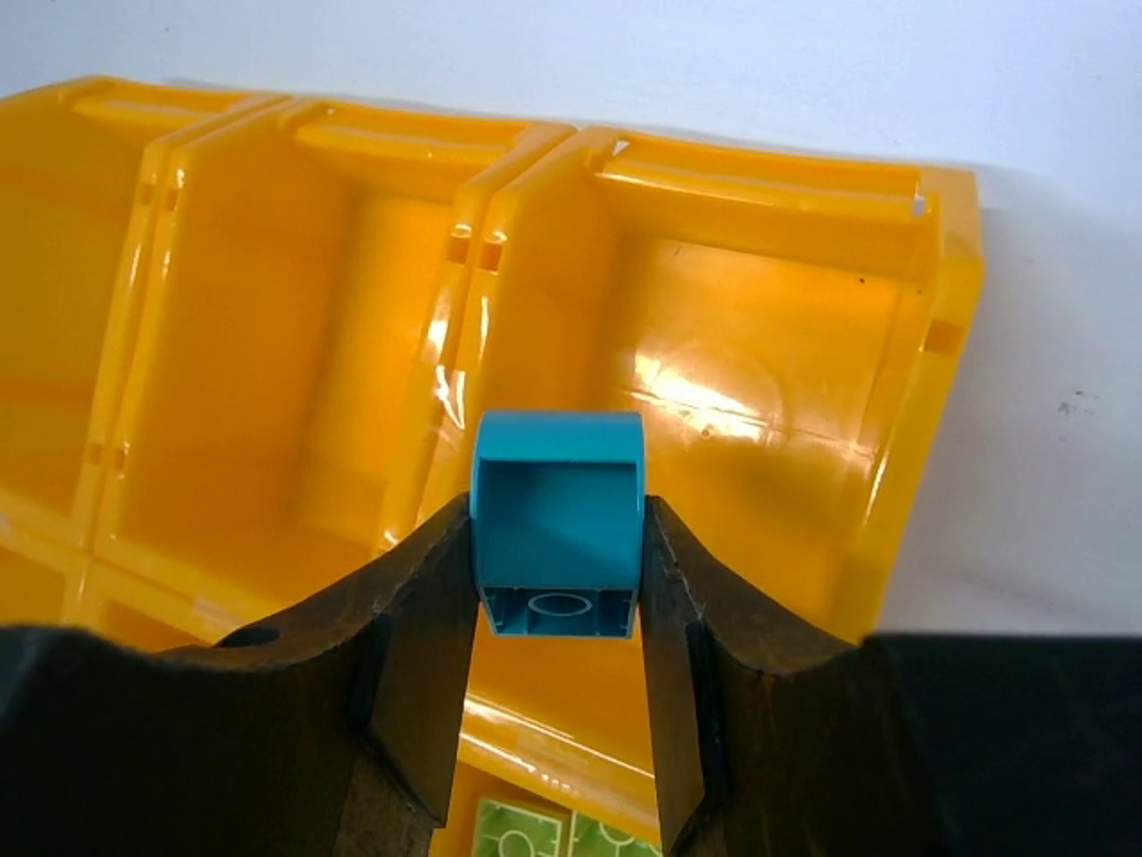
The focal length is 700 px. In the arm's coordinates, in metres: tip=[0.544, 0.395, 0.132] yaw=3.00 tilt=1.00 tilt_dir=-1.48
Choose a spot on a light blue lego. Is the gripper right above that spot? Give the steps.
Light blue lego: at (557, 477)
Where the gripper would land: (559, 511)
Offset right in the picture ≈ 0.006 m
Offset up in the picture ≈ 0.007 m
Picture right, in the arm's axes = (cos(yaw), sin(yaw)) = (cos(3.00), sin(3.00)) = (-0.990, 0.141)
Picture up, in the arm's axes = (-sin(yaw), cos(yaw)) = (-0.141, -0.990)
Move = offset right × picture right + offset up × picture up = 0.006 × (-0.990, 0.141) + 0.007 × (-0.141, -0.990) = (-0.007, -0.006) m
New position = tip + move = (0.544, 0.395) + (-0.007, -0.006) = (0.537, 0.389) m
Distance to move = √((-0.007)² + (-0.006)²) = 0.009 m
Lined up (within 0.02 m)? 0.009 < 0.02, so yes
